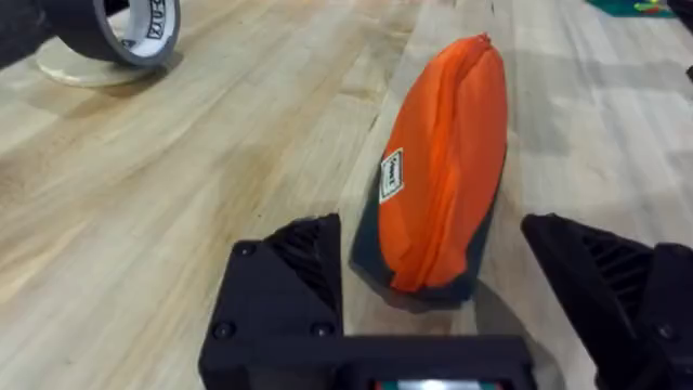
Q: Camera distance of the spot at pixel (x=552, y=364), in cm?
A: That's 22.0 centimeters.
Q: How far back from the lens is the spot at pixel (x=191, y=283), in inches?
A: That's 8.8 inches.
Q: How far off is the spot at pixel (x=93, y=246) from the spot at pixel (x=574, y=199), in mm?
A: Close to 350 millimeters.
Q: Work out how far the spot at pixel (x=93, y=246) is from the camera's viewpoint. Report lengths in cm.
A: Around 23.1 centimeters.
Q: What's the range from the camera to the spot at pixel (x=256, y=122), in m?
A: It's 0.336 meters away.
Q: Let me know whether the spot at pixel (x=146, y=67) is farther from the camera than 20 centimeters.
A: yes
